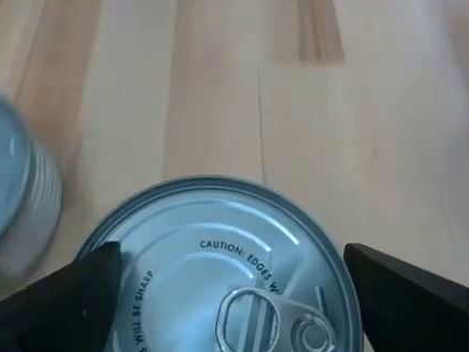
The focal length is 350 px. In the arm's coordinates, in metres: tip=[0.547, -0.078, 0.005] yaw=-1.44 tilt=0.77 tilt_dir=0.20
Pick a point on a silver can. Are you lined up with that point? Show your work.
Silver can: at (220, 299)
Where the gripper would land if it went straight down: (239, 260)
Offset right in the image: about -0.006 m
Offset up in the image: about -0.012 m
Image right, in the arm's axes = (cos(yaw), sin(yaw)) = (cos(-1.44), sin(-1.44)) = (0.130, -0.991)
Image up, in the arm's axes = (-sin(yaw), cos(yaw)) = (0.991, 0.130)
Move = offset right * image right + offset up * image up = -0.006 * (0.130, -0.991) + (-0.012) * (0.991, 0.130) = (-0.013, 0.004) m
New position = tip + move = (0.547, -0.078) + (-0.013, 0.004) = (0.534, -0.074) m
Length of the move = sqrt((-0.013)^2 + 0.004^2) = 0.014 m
Lined up (within 0.02 m)? 0.014 < 0.02, so yes
